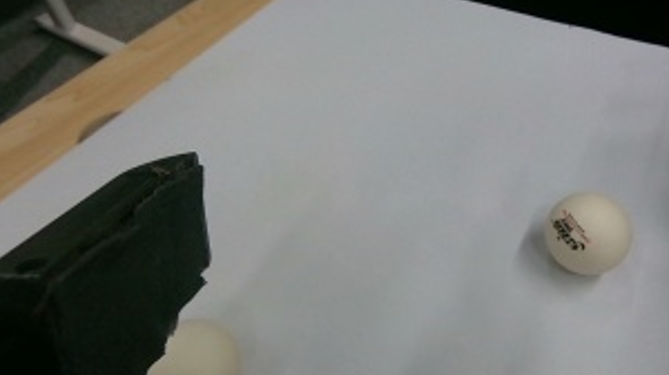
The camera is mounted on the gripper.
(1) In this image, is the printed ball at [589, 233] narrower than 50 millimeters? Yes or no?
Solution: yes
